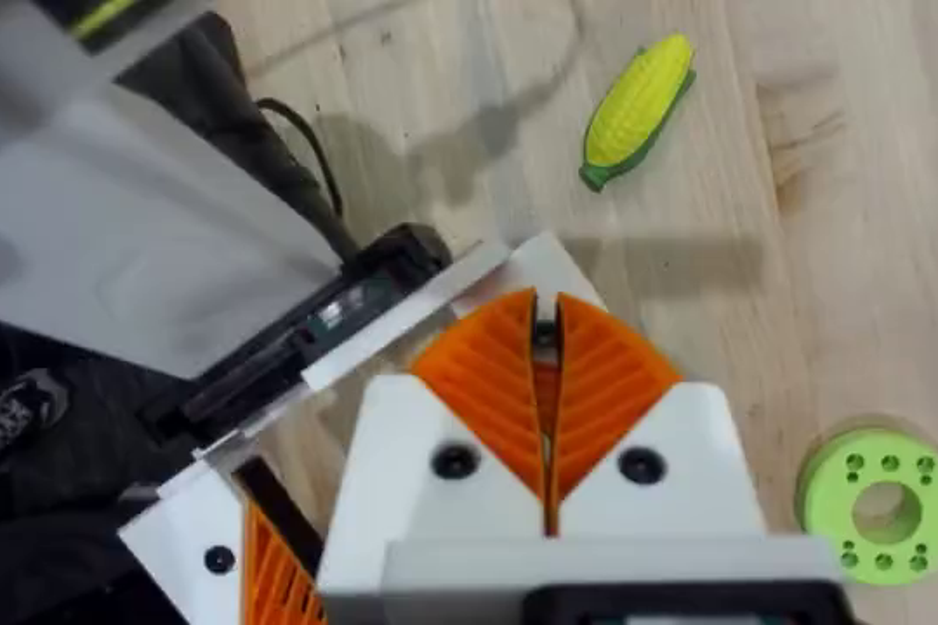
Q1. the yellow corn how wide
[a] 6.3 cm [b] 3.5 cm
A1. [b]

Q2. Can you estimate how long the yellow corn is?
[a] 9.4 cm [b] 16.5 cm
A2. [a]

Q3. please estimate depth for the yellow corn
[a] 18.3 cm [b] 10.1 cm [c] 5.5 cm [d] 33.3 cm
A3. [d]

